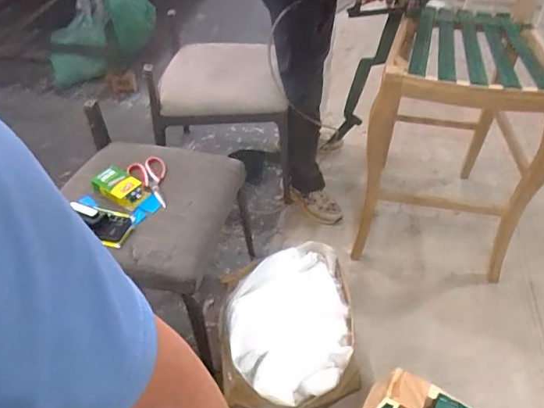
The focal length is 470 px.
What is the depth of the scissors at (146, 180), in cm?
129.2
